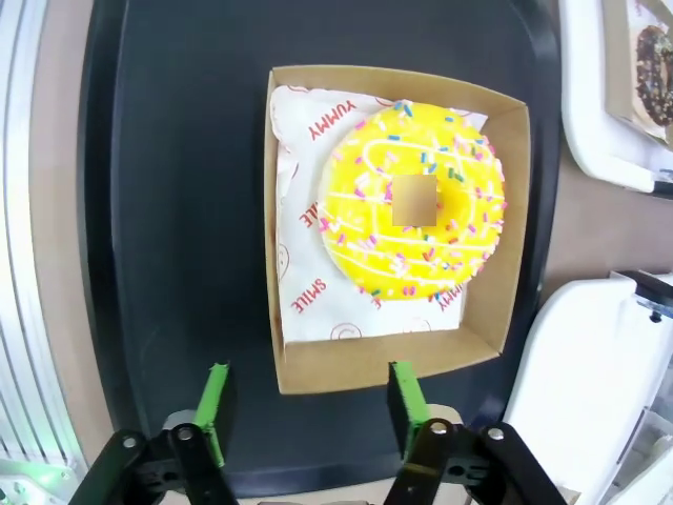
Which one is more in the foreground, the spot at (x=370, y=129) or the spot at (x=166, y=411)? the spot at (x=370, y=129)
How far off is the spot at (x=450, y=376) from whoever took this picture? about 24.5 cm
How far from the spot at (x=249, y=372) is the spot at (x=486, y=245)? about 14.4 cm
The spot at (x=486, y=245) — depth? about 17.5 cm
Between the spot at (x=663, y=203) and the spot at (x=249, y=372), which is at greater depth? the spot at (x=663, y=203)
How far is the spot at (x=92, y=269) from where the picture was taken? about 16.0 cm
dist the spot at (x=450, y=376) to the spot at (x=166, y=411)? about 18.5 cm
